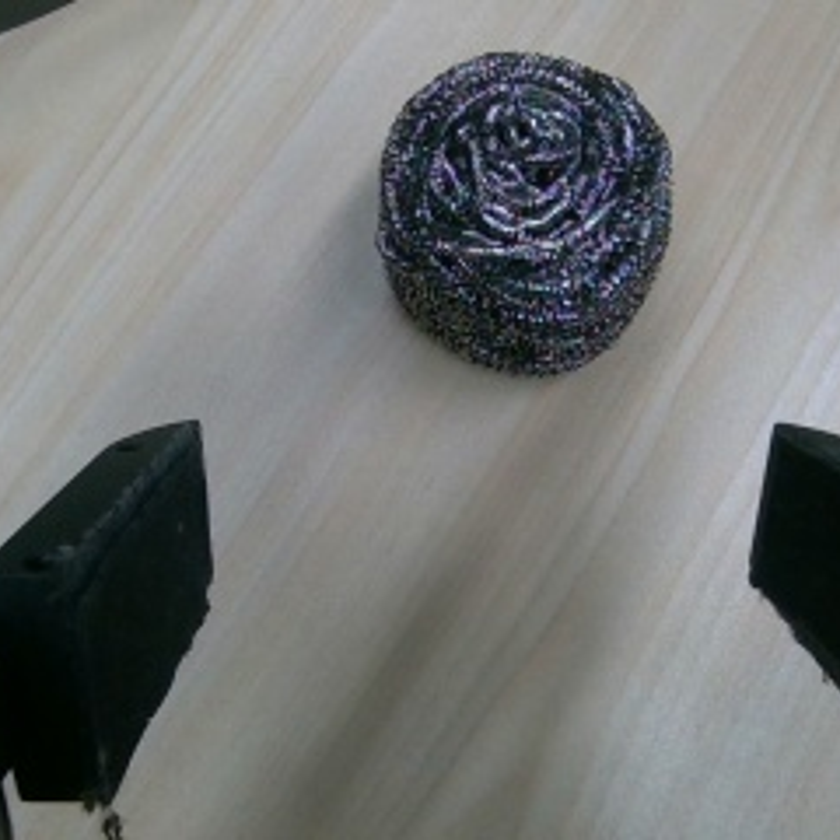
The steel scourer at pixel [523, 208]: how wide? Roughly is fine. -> 5 centimeters
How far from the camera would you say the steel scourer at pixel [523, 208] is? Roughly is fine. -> 13 centimeters
